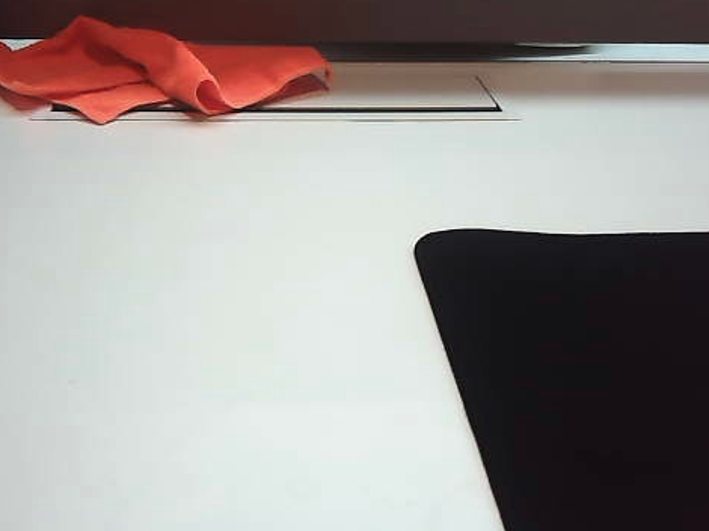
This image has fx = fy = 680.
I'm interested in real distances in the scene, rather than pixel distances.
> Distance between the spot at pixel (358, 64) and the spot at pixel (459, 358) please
45.1 cm.
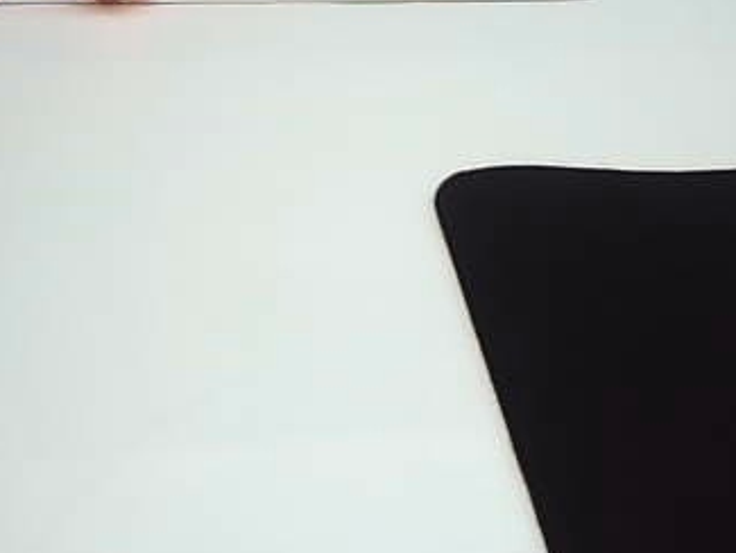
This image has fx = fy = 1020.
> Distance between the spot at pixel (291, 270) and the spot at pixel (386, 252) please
3.6 cm.
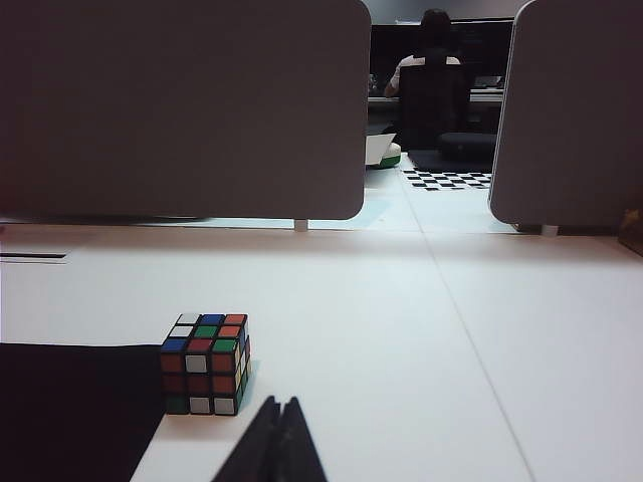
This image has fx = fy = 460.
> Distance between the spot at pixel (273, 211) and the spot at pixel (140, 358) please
36.1 cm.
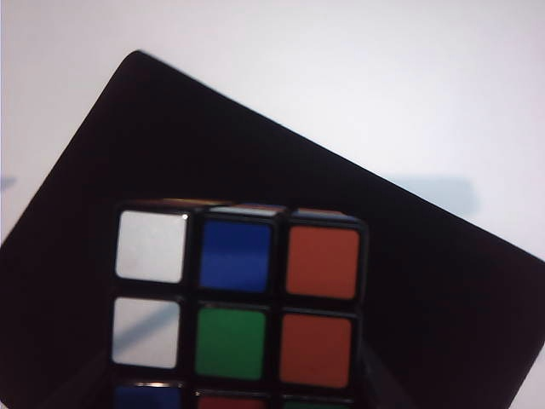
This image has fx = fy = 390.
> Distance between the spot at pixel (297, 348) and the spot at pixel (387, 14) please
27.7 cm.
